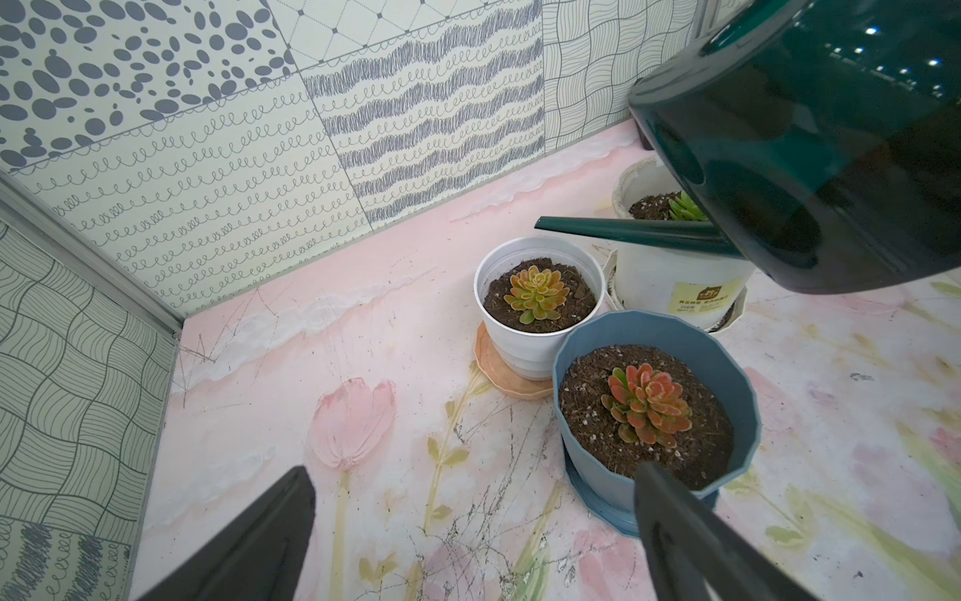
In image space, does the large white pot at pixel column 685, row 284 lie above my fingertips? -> Yes.
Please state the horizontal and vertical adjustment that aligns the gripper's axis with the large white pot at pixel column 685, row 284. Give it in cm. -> 21.4 to the right and 5.9 down
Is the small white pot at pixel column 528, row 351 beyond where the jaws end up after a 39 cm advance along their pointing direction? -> No.
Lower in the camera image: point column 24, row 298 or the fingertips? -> The fingertips.
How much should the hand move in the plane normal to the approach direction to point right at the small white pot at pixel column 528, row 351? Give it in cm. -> 5.2 to the right and 10.5 down
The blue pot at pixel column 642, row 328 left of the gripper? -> No.
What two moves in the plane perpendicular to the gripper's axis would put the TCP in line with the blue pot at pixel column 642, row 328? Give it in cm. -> 14.8 to the right and 7.3 down
